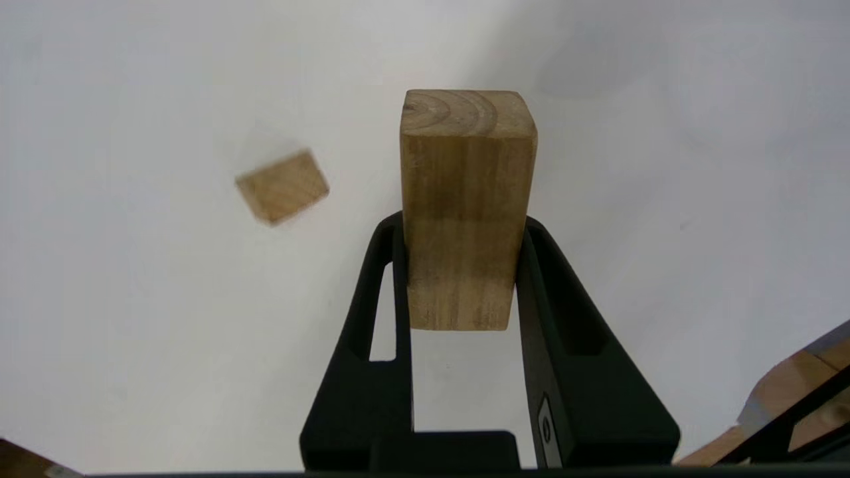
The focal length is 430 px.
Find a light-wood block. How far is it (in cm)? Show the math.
Location: (467, 128)
Edge pixels: (403, 210), (526, 210)
Apparent span = 526 − 403 = 123 px
Real span ≈ 2.8 cm
Distance = focal length × real span ÷ apparent span = 430 × 2.8 ÷ 123 = 9.8 cm
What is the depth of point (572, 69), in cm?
18.3
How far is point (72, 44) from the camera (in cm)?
20.6
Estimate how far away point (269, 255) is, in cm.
25.1
